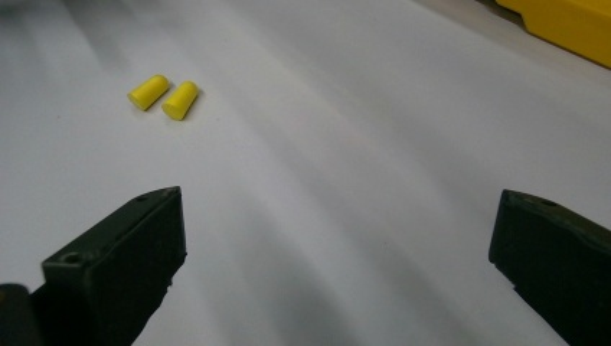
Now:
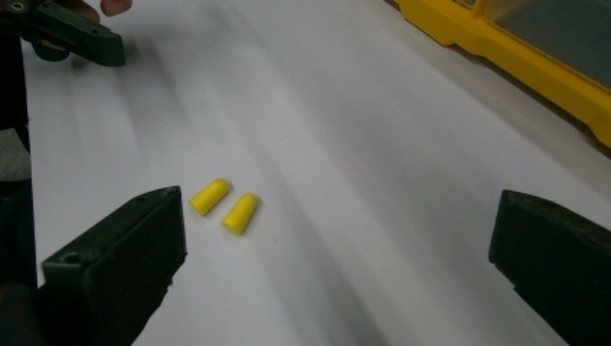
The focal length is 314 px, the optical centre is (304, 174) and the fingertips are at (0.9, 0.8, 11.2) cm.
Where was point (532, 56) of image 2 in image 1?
out of view
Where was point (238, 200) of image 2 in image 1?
[178, 86]
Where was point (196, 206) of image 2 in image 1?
[137, 98]
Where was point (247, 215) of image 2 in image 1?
[187, 99]
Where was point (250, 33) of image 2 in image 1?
out of view
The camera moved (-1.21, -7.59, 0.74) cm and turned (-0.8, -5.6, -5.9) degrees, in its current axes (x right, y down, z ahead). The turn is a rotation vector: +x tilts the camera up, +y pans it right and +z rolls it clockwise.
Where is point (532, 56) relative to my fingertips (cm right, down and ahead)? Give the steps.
Match in image 1: out of view, so can't triangulate
Depth by eye ≈ 18.7 cm
Right of the camera ≈ 13.8 cm
Down from the camera ≈ -7.1 cm
From the fingertips = (right, down, depth) - fingertips = (13.8, -7.1, 18.7) - (0.9, 0.8, 11.2) = (12.9, -7.9, 7.5) cm
Would closing now pinch that exact spot? no
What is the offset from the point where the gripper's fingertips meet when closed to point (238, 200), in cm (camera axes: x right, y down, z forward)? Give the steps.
Match in image 1: (178, 86)
Lens distortion: small
Without the rotation = (178, 86) rotated by (0.8, 5.6, 5.9) degrees = (221, 74)
Disparity in y = 74 - 200 = -126 px
Pixels from centre = 74 - 174 = -100 px
Depth = (focal length × move down - pixels from centre × move ahead) / disparity = (314 × (-7.59) - (-100) × 0.74) / (-126) = (-2383.26 - (-74)) / (-126) = -2309.26 / (-126) = 18.3 cm
Right of the camera = (x - centre x) × depth / focal length = (238 - 304) × 18.3 / 314 = -3.8 cm
Down from the camera = (y - centre y) × depth / focal length = (200 - 174) × 18.3 / 314 = 1.5 cm
From the fingertips = (right, down, depth) - fingertips = (-3.8, 1.5, 18.3) - (0.9, 0.8, 11.2) = (-4.7, 0.7, 7.1) cm
Would closing now pinch that exact spot? no
